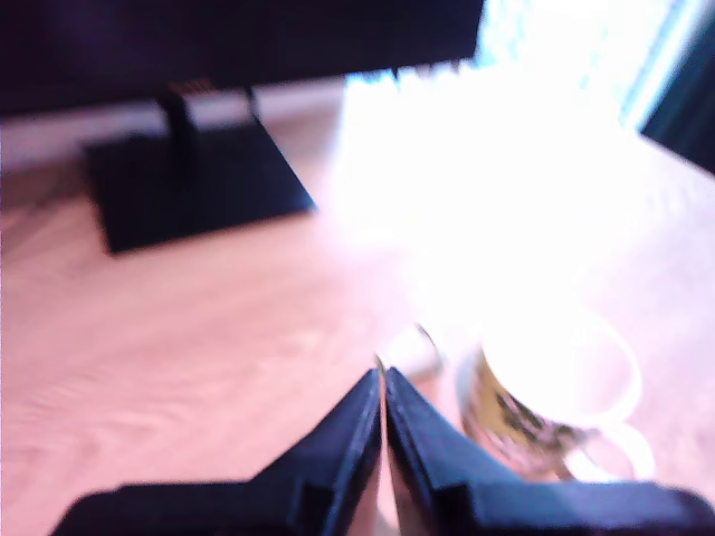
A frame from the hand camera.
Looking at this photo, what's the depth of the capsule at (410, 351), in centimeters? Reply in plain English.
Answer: The z-distance from the camera to the capsule at (410, 351) is 36.0 centimeters.
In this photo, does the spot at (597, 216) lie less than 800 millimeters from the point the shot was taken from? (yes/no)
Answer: yes
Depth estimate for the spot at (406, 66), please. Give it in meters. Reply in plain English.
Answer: Along the camera's viewing axis, the spot at (406, 66) is 0.448 meters out.
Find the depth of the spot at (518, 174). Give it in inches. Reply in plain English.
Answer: Looking through the camera, the spot at (518, 174) is about 21.0 inches away.
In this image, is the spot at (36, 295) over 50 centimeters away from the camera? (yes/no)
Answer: no
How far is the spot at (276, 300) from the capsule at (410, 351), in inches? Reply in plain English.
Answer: Going straight from the spot at (276, 300) to the capsule at (410, 351) covers 4.2 inches.
